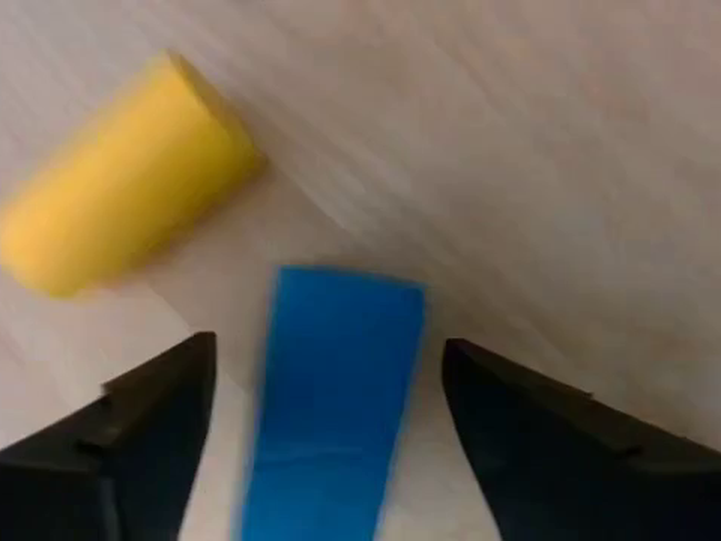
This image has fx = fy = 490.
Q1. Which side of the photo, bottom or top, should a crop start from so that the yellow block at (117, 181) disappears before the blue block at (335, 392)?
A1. Top

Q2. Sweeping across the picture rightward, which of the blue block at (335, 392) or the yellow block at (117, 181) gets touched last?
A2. The blue block

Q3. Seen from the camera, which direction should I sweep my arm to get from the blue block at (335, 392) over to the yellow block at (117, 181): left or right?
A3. Left

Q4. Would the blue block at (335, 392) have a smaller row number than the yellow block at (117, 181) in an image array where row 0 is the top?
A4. No

